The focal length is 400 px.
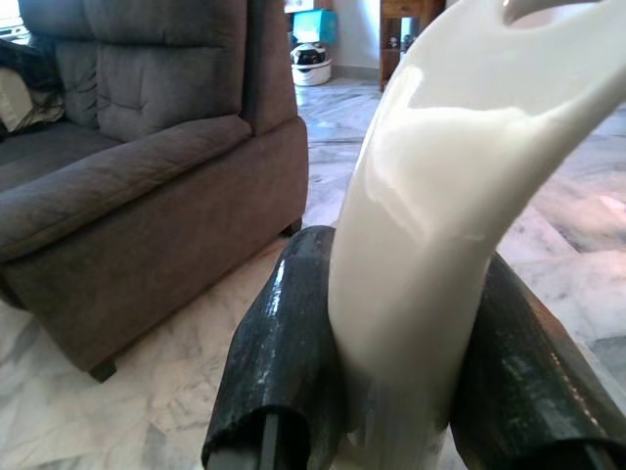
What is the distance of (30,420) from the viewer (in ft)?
3.303

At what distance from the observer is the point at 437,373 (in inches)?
2.36

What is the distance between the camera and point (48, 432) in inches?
38.33

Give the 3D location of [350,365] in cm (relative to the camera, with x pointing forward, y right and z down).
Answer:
(6.1, 0.6, 2.1)

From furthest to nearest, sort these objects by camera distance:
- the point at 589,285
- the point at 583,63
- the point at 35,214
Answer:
the point at 589,285 > the point at 35,214 > the point at 583,63

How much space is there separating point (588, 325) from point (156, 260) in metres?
1.129

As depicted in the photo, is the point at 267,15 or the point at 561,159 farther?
the point at 267,15

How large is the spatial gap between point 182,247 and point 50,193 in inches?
12.46

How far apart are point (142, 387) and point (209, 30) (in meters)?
0.930

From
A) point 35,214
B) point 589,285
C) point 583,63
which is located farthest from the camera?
point 589,285

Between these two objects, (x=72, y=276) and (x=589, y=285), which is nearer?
(x=72, y=276)

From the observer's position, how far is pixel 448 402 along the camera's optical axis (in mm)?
64

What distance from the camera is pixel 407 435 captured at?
0.215ft

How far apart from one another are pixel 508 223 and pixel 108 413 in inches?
46.12

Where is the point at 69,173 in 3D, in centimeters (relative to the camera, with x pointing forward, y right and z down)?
(89.7, -55.0, -12.5)

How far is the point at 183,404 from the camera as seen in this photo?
993 millimetres

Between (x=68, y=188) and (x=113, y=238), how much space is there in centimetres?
14.0

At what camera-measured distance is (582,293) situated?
1129 millimetres

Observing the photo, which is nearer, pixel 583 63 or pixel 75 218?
pixel 583 63

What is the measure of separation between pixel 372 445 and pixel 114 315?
103.8 centimetres

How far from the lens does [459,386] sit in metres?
0.062

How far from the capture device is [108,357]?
40.68 inches

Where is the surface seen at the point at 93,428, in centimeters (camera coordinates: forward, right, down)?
(96.8, -53.6, 48.8)
